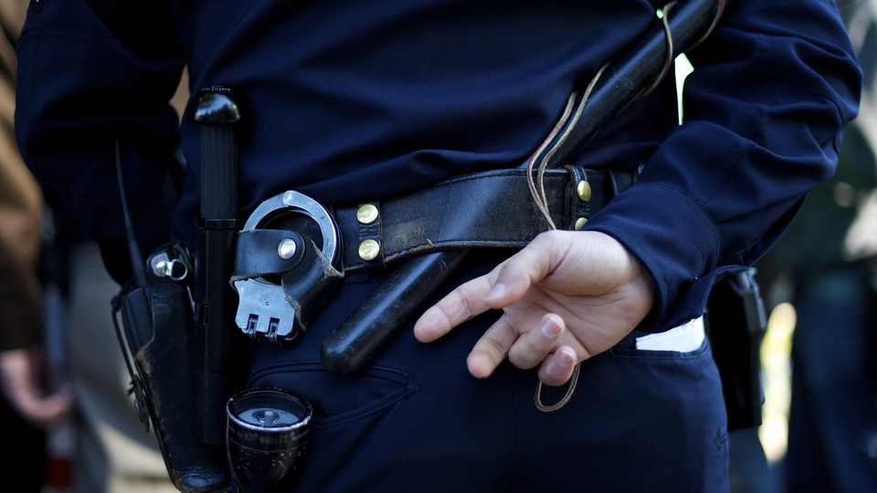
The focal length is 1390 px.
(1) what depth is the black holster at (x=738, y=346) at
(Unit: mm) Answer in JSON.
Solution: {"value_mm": 1212}
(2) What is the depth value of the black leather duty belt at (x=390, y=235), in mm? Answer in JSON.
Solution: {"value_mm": 983}
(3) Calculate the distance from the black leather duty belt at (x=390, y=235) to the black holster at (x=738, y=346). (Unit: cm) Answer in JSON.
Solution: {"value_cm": 38.6}
